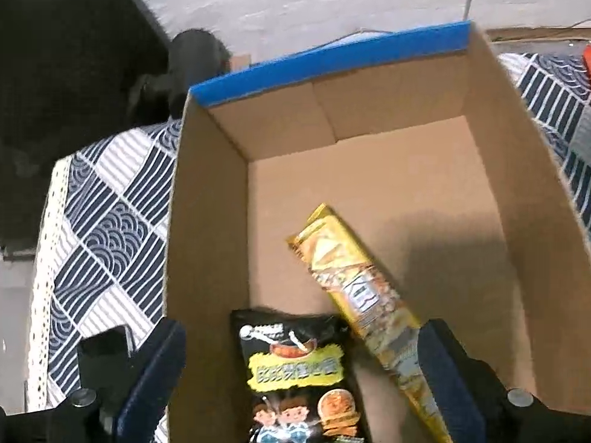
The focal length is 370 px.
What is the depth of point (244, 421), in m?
0.240
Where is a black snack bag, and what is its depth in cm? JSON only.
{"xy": [300, 388], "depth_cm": 23.3}
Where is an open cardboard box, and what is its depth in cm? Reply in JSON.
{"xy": [556, 180], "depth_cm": 16.4}
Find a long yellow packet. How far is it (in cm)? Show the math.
Position in the image: (357, 294)
Edge pixels: (370, 353), (418, 317)
Size in pixels = √((418 − 370)² + (353 − 317)²) = 60 px
Real size ≈ 4.0 cm
Distance from the camera = focal length × real size / size in pixels = 370 × 4.0 / 60 = 24.7 cm
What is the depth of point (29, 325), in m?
0.351
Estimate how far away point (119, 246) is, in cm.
37.1
